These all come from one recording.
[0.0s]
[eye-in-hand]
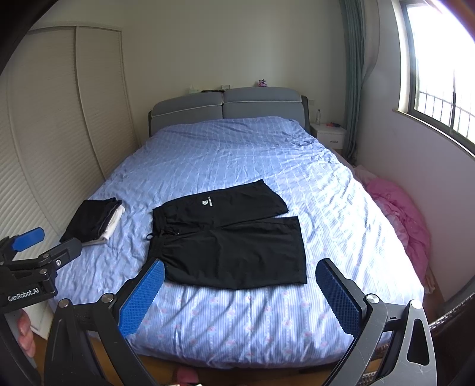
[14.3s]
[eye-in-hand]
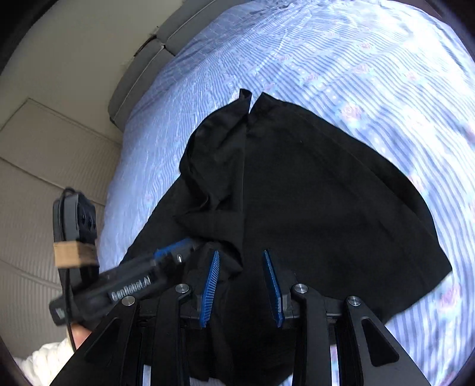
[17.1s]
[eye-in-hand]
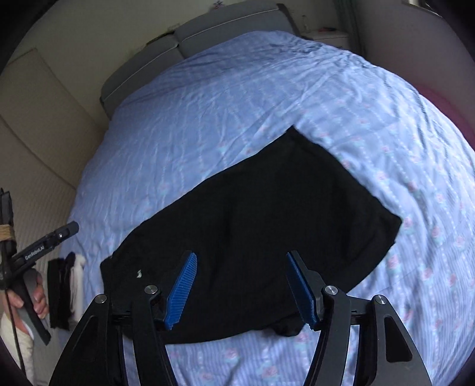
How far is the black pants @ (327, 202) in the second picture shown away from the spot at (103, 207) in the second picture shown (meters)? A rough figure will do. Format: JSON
{"value_m": 1.9}
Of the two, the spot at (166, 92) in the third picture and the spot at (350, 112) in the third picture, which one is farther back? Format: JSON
{"value": "spot at (166, 92) in the third picture"}
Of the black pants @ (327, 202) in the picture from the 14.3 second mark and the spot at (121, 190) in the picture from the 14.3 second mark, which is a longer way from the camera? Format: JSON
{"value": "spot at (121, 190) in the picture from the 14.3 second mark"}
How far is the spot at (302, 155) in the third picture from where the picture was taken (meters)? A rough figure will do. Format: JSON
{"value_m": 0.3}
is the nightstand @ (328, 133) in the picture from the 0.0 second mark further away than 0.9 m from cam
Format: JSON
{"value": true}
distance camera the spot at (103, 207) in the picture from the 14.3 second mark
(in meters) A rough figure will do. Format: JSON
{"value_m": 1.4}
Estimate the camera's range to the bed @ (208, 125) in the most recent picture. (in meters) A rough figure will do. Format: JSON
{"value_m": 0.5}
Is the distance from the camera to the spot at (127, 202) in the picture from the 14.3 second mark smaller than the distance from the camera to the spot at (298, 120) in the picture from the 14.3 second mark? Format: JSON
{"value": false}
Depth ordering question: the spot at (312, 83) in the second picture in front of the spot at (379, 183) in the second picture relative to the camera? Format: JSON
{"value": false}
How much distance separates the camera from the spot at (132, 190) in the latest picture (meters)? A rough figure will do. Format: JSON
{"value_m": 0.5}
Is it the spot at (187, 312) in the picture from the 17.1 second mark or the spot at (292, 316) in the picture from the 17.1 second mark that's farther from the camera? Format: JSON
{"value": "spot at (187, 312) in the picture from the 17.1 second mark"}
